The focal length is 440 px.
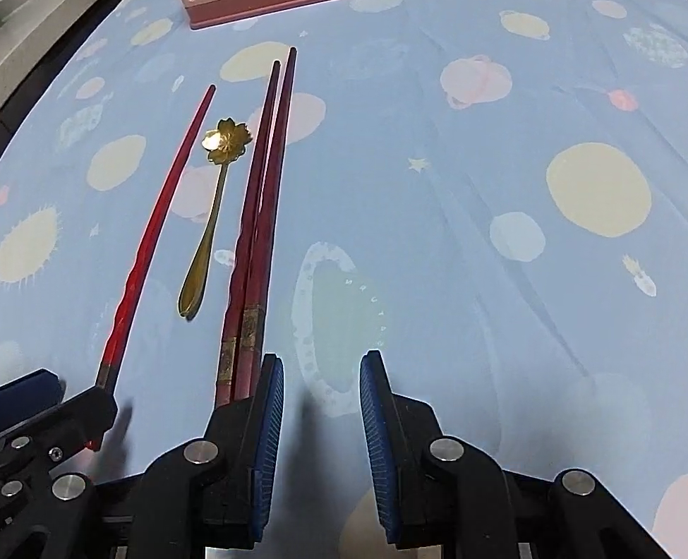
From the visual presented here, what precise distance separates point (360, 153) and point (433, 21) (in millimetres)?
139

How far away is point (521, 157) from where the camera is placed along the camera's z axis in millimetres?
188

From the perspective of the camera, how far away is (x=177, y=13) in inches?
14.72

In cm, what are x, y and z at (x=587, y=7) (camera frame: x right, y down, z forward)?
(18.8, -20.1, 24.5)

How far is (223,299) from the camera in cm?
18.4

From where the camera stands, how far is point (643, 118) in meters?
0.184

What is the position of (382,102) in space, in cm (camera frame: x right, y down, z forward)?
(2.2, -9.7, 22.7)

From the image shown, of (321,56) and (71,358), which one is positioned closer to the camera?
(71,358)

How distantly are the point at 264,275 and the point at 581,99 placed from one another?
0.191 meters

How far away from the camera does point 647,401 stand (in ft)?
0.404

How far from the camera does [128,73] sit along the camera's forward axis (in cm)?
32.6

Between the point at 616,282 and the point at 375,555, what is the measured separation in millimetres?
132

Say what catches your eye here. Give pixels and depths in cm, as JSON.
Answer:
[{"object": "gold spoon", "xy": [209, 224], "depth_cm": 20.8}, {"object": "paired dark-red chopsticks", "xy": [258, 224], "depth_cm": 20.0}]

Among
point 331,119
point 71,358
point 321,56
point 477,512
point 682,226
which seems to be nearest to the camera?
point 477,512

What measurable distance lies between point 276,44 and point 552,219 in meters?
0.235

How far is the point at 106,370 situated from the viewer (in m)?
0.177

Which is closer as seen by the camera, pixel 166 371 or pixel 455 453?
pixel 455 453

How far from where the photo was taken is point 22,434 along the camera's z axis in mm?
113
